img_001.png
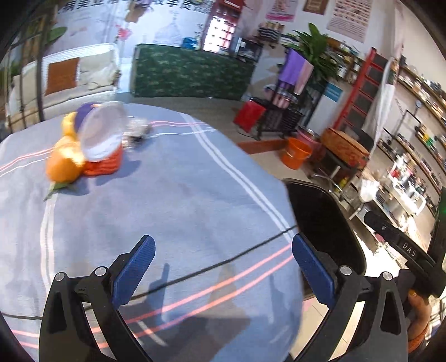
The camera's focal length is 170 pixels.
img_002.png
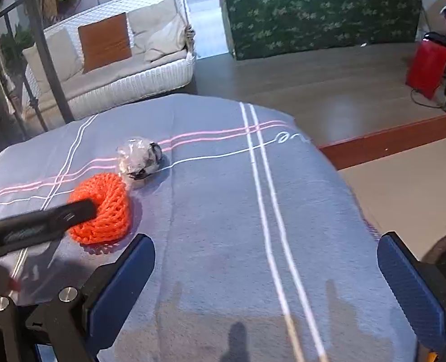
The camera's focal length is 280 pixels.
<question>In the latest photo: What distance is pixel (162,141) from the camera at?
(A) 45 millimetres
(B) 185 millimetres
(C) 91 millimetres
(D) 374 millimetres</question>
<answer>(D)</answer>
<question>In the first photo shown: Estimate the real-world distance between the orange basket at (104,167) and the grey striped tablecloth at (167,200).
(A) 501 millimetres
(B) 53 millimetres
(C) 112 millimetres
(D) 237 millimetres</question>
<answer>(C)</answer>
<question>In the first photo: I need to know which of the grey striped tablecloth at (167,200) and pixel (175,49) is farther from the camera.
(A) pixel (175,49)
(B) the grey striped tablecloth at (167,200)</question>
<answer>(A)</answer>
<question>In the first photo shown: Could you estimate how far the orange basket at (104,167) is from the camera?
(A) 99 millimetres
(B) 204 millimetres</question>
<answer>(B)</answer>
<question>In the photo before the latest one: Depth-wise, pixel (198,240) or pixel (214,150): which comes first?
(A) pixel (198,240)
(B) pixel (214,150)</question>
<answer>(A)</answer>
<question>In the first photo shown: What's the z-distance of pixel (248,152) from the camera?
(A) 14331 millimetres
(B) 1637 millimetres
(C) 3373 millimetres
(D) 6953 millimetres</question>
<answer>(B)</answer>
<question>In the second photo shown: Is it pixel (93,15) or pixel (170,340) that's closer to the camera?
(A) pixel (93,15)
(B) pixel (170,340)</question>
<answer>(B)</answer>
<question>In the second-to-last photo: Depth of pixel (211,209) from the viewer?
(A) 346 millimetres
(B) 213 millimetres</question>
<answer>(B)</answer>
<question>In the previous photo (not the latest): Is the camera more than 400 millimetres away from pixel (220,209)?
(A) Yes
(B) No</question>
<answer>(B)</answer>
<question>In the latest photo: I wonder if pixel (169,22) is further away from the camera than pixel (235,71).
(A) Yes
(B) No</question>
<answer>(B)</answer>
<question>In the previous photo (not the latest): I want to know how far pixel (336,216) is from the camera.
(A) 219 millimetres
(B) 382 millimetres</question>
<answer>(B)</answer>
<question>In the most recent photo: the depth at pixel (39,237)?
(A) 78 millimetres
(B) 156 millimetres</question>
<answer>(B)</answer>
